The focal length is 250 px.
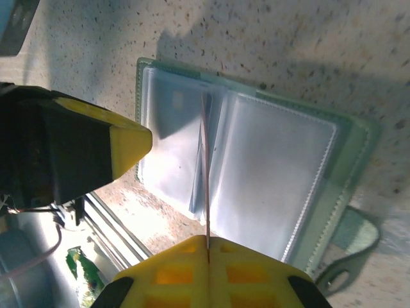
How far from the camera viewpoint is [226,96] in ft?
0.457

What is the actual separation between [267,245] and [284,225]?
0.061ft

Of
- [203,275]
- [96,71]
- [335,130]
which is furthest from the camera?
[96,71]

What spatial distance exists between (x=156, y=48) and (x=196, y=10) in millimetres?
43

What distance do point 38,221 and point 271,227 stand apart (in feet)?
1.871

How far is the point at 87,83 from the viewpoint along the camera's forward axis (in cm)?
25.7

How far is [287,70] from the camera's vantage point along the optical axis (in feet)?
0.400

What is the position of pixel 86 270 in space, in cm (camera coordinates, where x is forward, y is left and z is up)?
(32.9, 15.9, -15.0)

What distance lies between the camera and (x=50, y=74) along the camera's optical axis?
317 mm

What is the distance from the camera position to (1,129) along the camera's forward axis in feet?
0.379

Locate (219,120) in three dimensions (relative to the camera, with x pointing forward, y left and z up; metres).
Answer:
(0.146, -0.008, 0.021)

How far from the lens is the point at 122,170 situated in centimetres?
15.5

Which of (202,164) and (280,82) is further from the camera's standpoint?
(202,164)

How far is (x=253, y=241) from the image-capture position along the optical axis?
0.150 m

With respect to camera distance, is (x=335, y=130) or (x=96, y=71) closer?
(x=335, y=130)

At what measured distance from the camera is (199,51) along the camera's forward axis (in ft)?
0.506
